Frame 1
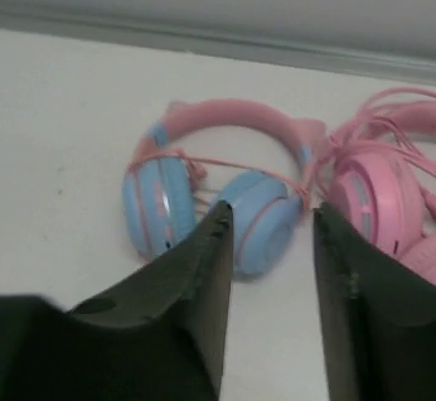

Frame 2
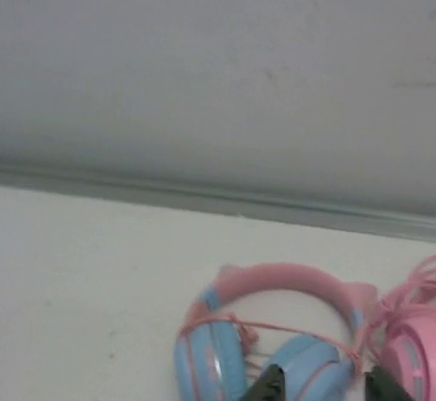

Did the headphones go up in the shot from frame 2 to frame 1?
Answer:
yes
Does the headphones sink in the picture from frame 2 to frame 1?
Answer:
no
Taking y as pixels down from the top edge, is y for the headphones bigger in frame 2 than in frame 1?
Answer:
yes
